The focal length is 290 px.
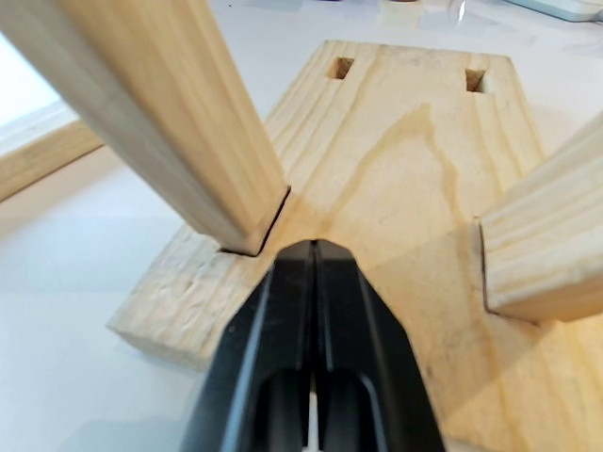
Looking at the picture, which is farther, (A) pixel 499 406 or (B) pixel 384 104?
(B) pixel 384 104

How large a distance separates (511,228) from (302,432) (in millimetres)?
83

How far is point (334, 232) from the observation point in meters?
0.109

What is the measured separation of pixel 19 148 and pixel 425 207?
0.202 meters

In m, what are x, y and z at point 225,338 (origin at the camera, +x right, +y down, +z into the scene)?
(-0.017, 0.022, 0.062)

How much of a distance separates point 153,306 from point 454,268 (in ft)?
0.329

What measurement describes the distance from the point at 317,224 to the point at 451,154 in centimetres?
7.2

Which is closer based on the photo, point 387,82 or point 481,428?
point 481,428

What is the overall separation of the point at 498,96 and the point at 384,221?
10.9cm

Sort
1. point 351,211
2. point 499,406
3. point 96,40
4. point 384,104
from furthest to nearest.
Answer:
1. point 384,104
2. point 351,211
3. point 499,406
4. point 96,40

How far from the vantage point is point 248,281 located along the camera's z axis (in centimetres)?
9.7

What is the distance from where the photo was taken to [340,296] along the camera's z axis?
6.8 cm

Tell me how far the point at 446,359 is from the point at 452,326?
0.034 feet

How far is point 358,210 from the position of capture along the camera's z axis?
0.114 m

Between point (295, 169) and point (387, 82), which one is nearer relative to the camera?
point (295, 169)

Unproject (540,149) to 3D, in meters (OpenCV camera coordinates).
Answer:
(0.106, -0.041, 0.129)

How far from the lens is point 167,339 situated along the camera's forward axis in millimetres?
85

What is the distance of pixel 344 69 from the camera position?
0.618ft

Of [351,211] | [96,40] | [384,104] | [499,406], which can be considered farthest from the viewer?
[384,104]

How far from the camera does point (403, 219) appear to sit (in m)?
0.110

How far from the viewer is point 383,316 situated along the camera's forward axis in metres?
0.064

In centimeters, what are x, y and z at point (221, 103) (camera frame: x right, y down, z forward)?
(-2.2, -3.6, 7.6)

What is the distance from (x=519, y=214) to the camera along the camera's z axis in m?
0.086
